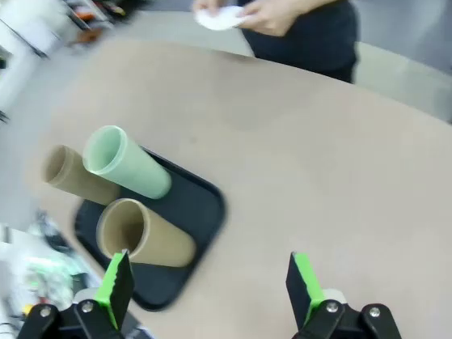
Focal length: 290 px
Q1. Of left or right, which half of the picture contains the tan cup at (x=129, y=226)?
A1. Left

Q2. Nudging the tan cup so it sits nearer the image's vertical centre line means moving it which way, left or right?
A2. Right

